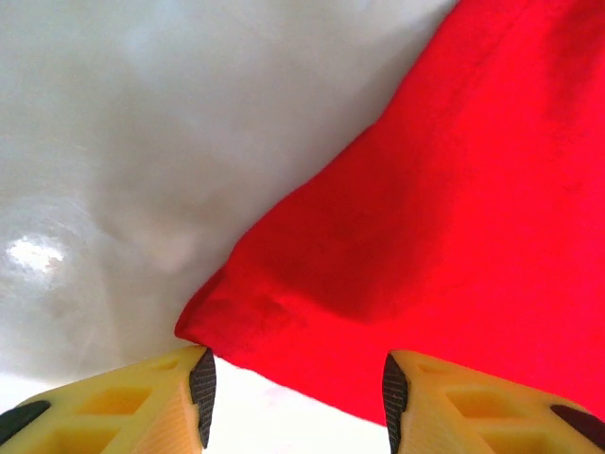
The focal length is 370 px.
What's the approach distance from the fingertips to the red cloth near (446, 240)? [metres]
About 0.024 metres
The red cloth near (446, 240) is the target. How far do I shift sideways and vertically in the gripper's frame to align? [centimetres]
4.1 centimetres to the right; 2.3 centimetres up
